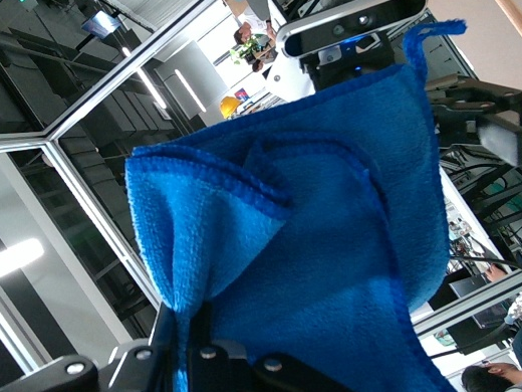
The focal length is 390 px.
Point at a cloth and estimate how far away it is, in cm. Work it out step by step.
Position in the image: (309, 270)
Endpoints: (142, 259), (446, 223)
Size in pixels = √((446 − 142)² + (259 − 223)²) = 306 px
Physical size ≈ 12.6 cm
Depth = focal length × physical size ÷ size in pixels = 390 × 12.6 ÷ 306 = 16.1 cm
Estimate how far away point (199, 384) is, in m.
0.10
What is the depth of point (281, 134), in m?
0.15
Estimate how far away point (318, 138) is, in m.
0.15
